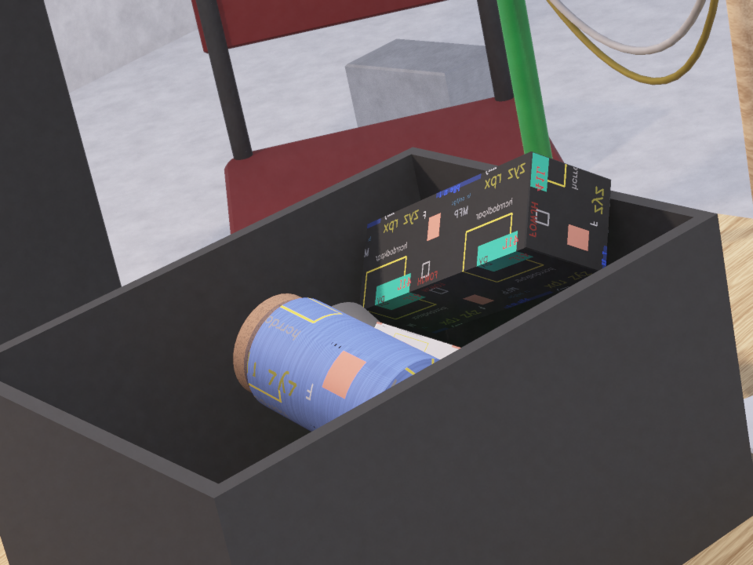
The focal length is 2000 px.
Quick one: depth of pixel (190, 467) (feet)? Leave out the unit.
4.6
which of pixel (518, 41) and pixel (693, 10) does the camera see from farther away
pixel (518, 41)
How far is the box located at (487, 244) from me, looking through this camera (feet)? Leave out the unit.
4.3
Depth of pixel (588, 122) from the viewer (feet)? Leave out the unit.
13.2
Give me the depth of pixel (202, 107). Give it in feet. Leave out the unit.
15.2
